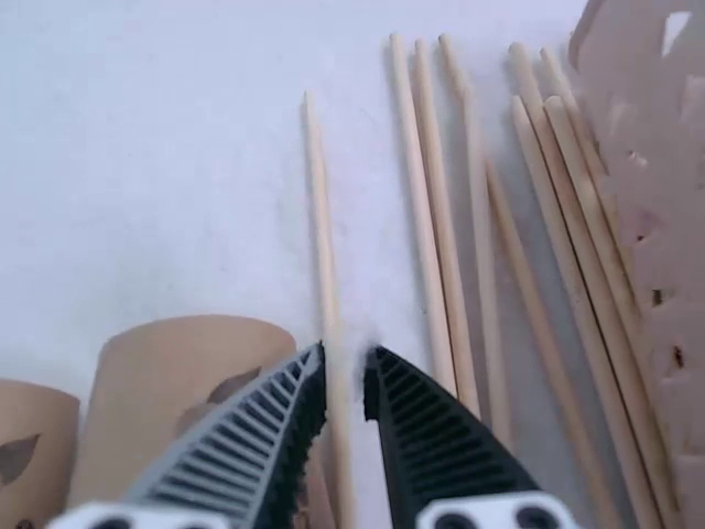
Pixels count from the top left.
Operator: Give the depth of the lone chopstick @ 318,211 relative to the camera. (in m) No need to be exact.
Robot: Around 0.18 metres.
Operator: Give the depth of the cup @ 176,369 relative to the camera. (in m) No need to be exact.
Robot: Around 0.12 metres.
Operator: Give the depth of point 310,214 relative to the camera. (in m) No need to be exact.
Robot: Around 0.18 metres.
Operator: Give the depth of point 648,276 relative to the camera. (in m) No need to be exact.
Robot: Around 0.14 metres.
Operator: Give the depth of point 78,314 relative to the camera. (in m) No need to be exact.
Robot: Around 0.19 metres.
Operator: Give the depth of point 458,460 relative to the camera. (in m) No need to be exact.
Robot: Around 0.09 metres.
